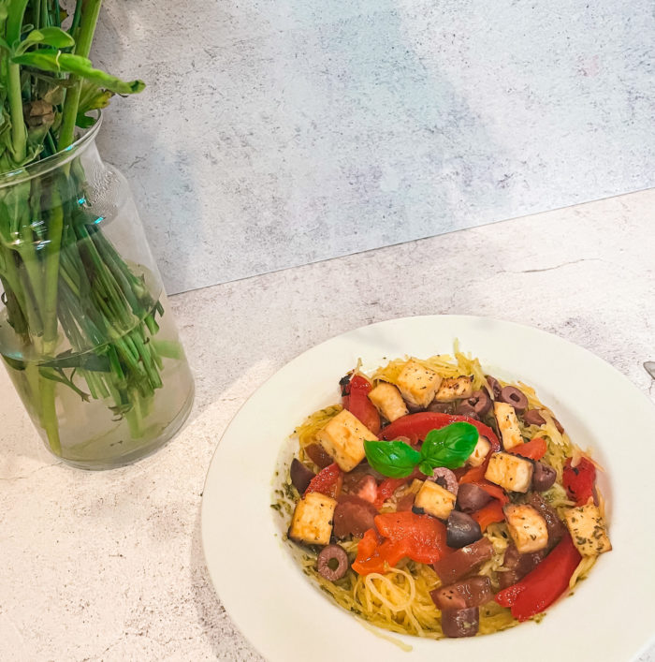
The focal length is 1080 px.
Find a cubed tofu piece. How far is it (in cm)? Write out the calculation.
Position in the image: (345, 439)
Opposite edges: (339, 412), (352, 469)
Size in pixels = √((352 − 339)² + (469 − 412)²) = 58 px
Real size ≈ 3.4 cm
Depth = focal length × real size ÷ size in pixels = 1080 × 3.4 ÷ 58 = 63.3 cm
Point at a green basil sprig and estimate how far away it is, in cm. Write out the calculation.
Position in the image: (429, 455)
Opposite edges: (369, 463), (476, 440)
Size in pixels = √((476 − 369)² + (463 − 440)²) = 109 px
Real size ≈ 6.0 cm
Depth = focal length × real size ÷ size in pixels = 1080 × 6.0 ÷ 109 = 59.4 cm
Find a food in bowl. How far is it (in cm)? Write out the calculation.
Position in the image: (442, 500)
Opposite edges: (293, 461), (610, 545)
Size in pixels = √((610 − 293)² + (545 − 461)²) = 328 px
Real size ≈ 18.1 cm
Depth = focal length × real size ÷ size in pixels = 1080 × 18.1 ÷ 328 = 59.6 cm
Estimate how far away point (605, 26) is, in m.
0.78
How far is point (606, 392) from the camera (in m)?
0.63
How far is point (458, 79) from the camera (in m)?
0.79
